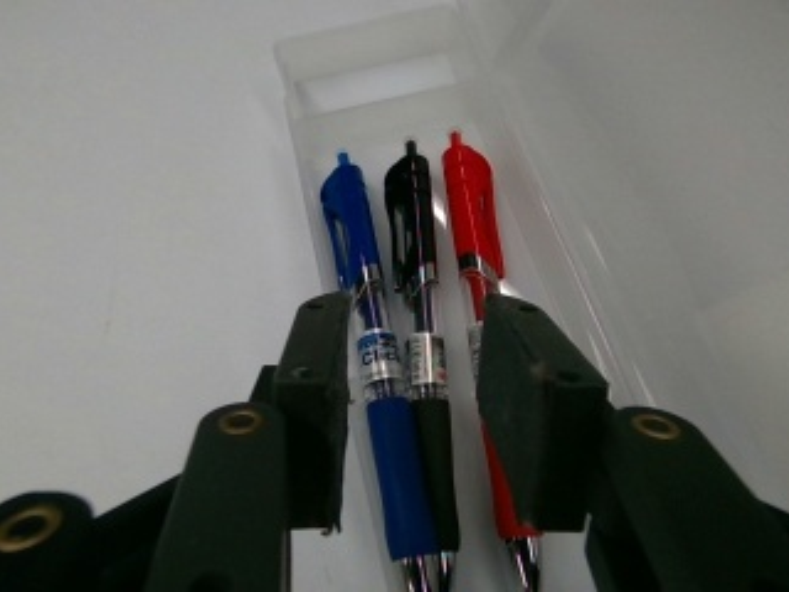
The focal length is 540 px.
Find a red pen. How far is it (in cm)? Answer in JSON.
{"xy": [464, 166], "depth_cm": 18.2}
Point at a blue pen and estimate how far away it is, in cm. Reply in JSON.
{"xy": [346, 203], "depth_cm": 17.8}
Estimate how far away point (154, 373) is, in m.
0.170
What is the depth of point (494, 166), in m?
0.193
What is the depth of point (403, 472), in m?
0.136
